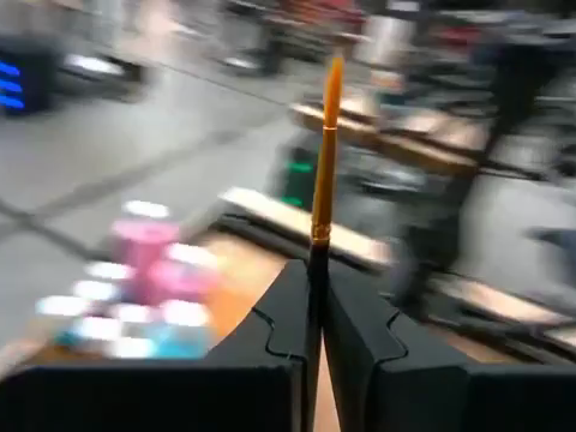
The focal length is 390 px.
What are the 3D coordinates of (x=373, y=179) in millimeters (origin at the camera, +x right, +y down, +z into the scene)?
(582, -249, 2667)

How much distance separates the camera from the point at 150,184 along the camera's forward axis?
8.124ft

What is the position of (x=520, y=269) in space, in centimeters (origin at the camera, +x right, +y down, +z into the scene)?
(136.9, 31.5, 231.3)

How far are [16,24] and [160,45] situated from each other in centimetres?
273.3

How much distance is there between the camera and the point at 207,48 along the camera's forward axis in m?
5.539

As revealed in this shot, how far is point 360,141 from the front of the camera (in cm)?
158.5

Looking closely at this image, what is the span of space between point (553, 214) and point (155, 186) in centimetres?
305.2

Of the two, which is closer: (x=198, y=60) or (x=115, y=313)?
(x=115, y=313)

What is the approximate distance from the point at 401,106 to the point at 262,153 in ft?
6.599

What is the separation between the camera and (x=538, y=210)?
3.148 meters

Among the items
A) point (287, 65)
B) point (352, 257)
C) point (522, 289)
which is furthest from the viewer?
point (287, 65)

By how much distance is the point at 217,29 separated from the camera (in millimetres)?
5400

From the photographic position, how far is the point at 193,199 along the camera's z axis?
7.964 feet

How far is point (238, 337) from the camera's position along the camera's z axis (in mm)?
65

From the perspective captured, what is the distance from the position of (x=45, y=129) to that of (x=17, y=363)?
2.923 metres

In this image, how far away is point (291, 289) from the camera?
0.086m

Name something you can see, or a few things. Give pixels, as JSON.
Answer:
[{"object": "thin paintbrush", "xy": [321, 168]}]
